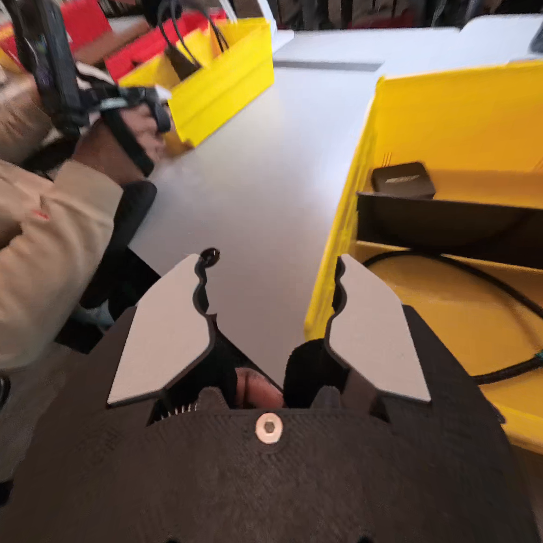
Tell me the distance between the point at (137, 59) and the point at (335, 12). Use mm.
About 2176 mm.
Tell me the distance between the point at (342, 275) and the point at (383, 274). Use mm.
About 166 mm.
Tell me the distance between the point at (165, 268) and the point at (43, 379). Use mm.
About 1407 mm.
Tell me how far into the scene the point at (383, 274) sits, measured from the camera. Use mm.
About 245 mm.
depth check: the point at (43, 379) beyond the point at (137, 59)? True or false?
True.
